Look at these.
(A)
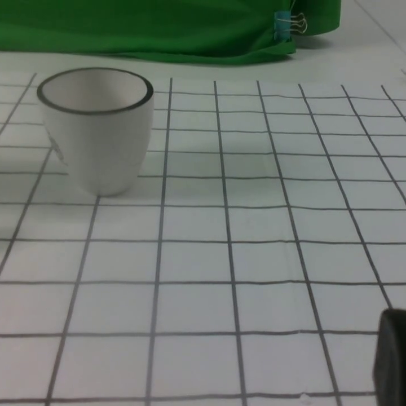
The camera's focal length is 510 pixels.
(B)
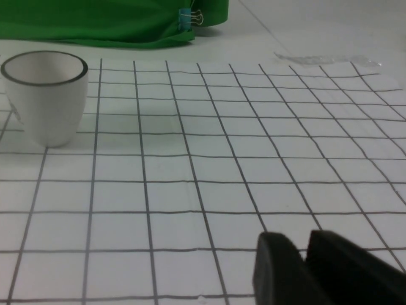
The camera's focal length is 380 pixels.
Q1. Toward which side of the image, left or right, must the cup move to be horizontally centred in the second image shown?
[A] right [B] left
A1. A

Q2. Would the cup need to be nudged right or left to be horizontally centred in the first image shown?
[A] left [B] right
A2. B

